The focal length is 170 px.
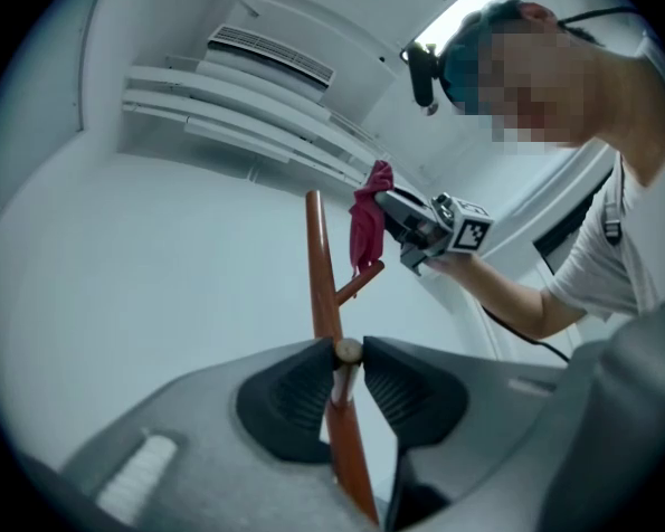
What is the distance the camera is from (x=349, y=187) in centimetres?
206.9

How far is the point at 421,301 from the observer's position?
1.545 m

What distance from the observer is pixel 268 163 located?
1.380m

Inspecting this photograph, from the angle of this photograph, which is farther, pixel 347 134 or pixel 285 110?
pixel 347 134

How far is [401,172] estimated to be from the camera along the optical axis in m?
1.780

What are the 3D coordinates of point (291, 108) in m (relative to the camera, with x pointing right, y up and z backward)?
(-0.284, 1.025, -0.836)

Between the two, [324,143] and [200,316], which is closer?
[200,316]

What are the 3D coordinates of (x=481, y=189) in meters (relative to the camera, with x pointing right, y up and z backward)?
(1.619, 0.821, -1.351)

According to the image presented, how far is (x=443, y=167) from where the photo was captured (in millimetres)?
1799

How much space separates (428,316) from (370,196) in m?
1.628

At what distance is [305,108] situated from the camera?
888 mm

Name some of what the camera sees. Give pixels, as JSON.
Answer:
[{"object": "brown pole", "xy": [319, 264]}]

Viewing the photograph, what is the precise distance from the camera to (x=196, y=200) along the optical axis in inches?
31.41

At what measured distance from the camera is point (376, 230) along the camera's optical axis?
0.235m

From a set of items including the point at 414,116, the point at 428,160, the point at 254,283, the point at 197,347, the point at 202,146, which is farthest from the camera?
the point at 428,160

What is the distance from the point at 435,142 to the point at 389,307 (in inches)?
78.40

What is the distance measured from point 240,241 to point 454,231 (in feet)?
3.055

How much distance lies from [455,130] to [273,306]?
8.368ft
